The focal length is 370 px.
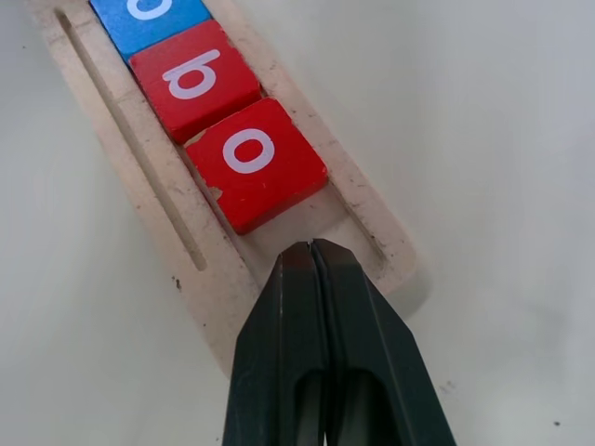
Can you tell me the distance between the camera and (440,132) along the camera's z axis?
12.4 centimetres

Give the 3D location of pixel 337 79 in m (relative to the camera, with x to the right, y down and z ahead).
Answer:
(0.016, -0.051, 0.131)

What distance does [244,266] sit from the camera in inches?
3.99

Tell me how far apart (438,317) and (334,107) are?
0.08m

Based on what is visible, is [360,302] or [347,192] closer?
[360,302]

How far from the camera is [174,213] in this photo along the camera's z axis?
0.11m

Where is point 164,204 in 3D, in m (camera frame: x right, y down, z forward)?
(-0.037, -0.005, 0.107)

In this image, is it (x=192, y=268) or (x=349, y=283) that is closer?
(x=349, y=283)

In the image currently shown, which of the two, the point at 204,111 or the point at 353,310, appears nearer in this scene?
the point at 353,310

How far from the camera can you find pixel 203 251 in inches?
4.04

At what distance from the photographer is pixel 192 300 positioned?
3.90 inches

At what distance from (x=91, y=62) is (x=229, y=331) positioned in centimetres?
10.4

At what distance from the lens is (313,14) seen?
0.458 ft

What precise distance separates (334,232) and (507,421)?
71 millimetres

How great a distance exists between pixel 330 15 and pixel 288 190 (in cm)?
7.9

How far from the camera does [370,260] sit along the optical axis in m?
0.11

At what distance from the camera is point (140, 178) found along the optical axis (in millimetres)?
110

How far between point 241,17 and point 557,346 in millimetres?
147

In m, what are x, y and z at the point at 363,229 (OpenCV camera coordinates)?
(0.021, 0.002, 0.108)

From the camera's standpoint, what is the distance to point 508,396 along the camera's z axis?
0.334ft

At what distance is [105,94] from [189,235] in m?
0.06
